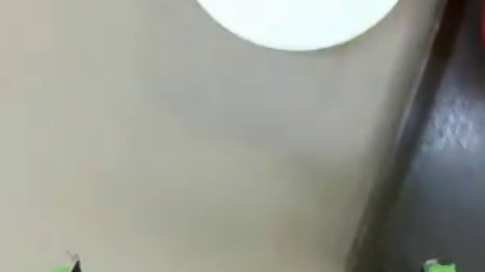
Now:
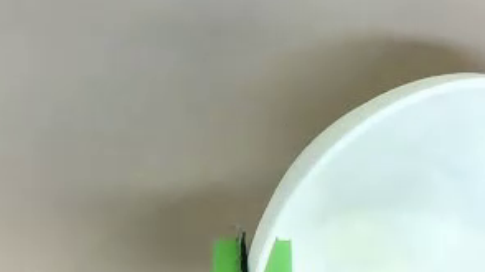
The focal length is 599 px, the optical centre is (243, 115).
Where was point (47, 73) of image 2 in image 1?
out of view
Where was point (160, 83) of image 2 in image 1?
out of view
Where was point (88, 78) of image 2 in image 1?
out of view
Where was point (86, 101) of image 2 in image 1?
out of view
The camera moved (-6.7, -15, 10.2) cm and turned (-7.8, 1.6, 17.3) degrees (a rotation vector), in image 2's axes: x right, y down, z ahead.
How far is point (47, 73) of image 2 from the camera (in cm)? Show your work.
Match in image 1: out of view, so can't triangulate
Depth by eye: about 18.9 cm
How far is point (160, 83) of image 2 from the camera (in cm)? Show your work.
Match in image 1: out of view, so can't triangulate
Depth by eye: about 18.9 cm
